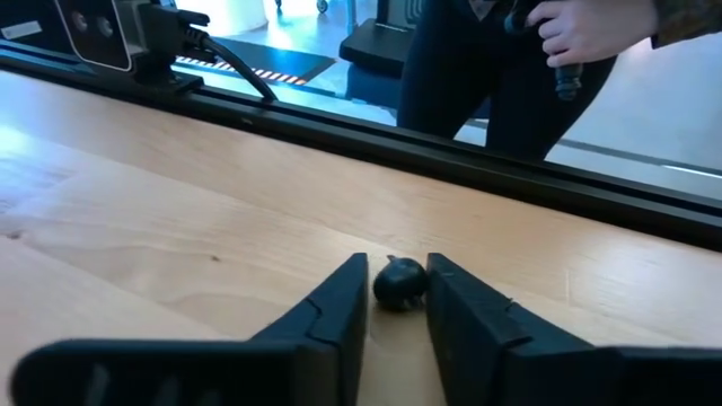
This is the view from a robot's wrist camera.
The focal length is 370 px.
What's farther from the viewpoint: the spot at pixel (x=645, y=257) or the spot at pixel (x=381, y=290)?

The spot at pixel (x=645, y=257) lies farther out.

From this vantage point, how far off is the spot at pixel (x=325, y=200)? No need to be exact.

About 0.15 metres from the camera.

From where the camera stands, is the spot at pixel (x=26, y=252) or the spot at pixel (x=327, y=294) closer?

It's the spot at pixel (x=327, y=294).

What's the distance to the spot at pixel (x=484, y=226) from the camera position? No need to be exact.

Looks like 0.14 metres.

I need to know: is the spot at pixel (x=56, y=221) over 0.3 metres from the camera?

No

